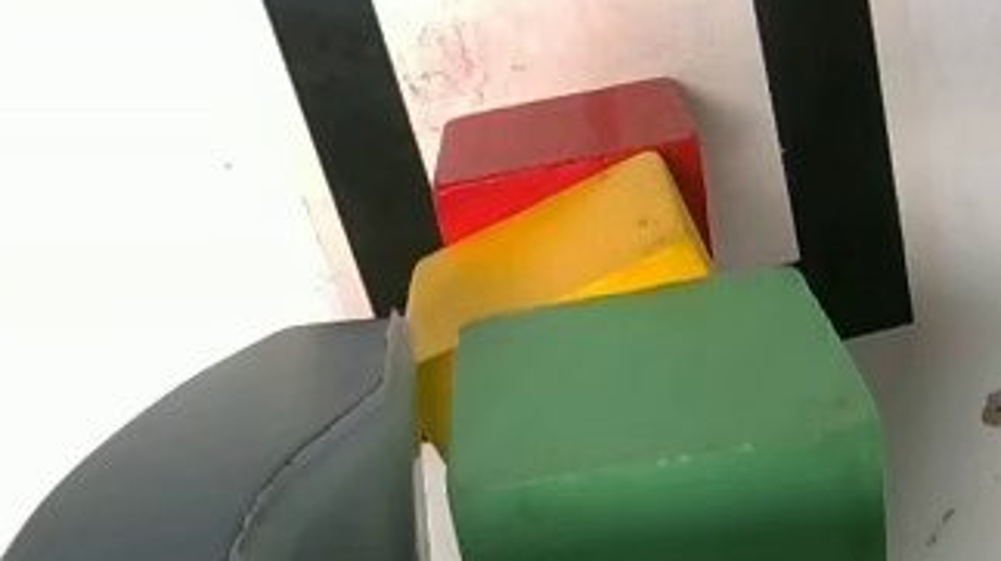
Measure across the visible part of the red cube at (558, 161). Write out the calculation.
Physical size ≈ 4.1 cm
Edges: (438, 161), (701, 161)
Apparent size = 701 - 438 = 263 px
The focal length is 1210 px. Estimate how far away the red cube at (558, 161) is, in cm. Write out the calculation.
Distance from the camera = focal length * physical size / apparent size = 1210 * 4.1 / 263 = 18.9 cm
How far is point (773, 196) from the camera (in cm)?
21.8
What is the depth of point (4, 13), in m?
0.213
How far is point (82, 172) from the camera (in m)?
0.226
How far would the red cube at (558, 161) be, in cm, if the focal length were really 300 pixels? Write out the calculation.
Distance from the camera = focal length * physical size / apparent size = 300 * 4.1 / 263 = 4.7 cm
